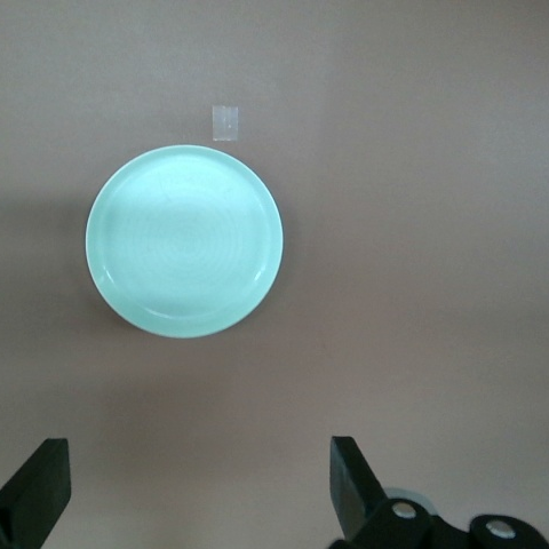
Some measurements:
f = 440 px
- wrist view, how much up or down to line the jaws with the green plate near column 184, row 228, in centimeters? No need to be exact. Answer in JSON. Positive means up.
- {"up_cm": 9}
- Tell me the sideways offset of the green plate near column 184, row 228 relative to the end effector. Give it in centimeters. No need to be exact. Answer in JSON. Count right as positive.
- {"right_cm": -3}
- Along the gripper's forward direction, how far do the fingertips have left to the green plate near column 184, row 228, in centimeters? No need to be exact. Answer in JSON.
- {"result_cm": 27}
